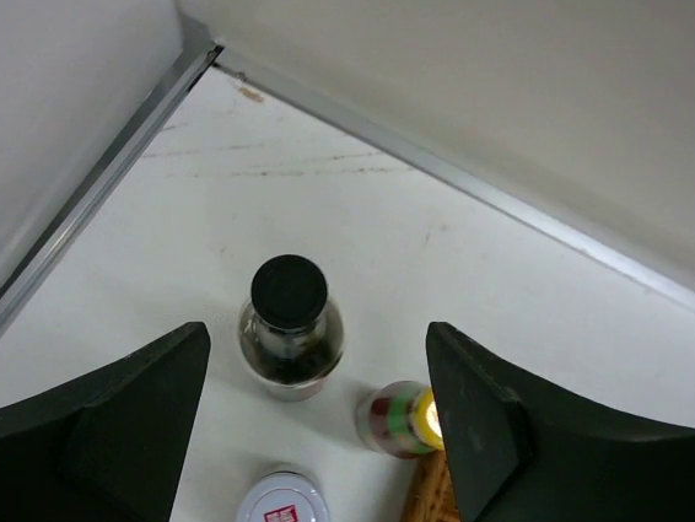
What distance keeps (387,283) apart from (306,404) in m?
0.136

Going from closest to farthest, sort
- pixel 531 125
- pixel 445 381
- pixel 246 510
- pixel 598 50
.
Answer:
pixel 445 381
pixel 246 510
pixel 598 50
pixel 531 125

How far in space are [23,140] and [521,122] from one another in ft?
1.466

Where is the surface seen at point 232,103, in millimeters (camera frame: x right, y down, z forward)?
(-121, -165, 507)

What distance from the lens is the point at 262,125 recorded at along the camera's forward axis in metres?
0.501

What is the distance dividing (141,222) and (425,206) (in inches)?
10.97

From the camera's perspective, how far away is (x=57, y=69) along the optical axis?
16.42 inches

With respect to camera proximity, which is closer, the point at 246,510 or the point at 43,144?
the point at 246,510

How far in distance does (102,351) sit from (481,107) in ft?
1.333

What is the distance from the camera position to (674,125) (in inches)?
14.54

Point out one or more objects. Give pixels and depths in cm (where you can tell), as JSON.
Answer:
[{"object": "red yellow-capped sauce bottle", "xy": [399, 419], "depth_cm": 27.0}, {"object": "tall clear black-capped bottle", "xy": [289, 292]}]

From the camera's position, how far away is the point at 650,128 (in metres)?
0.381

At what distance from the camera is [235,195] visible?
1.547 ft

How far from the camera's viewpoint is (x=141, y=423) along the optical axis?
96 millimetres

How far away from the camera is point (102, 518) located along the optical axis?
0.259 feet

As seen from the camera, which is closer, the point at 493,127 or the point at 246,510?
the point at 246,510

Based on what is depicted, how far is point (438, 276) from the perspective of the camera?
467 mm

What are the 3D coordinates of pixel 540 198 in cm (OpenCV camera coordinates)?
(20.4, -6.6, 51.4)
